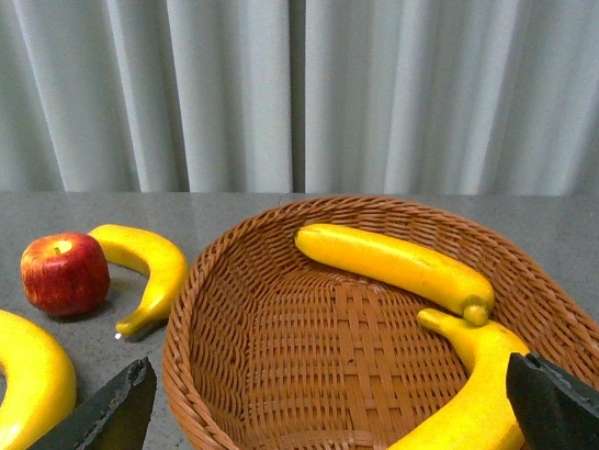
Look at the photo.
From this photo, how wide is the slim banana @ (392, 263)? Answer: around 4.1 cm
What's the span of the slim banana @ (392, 263) along its longest direction? Answer: around 17.4 cm
i need the depth for the thick banana @ (458, 439) Answer: around 21.7 cm
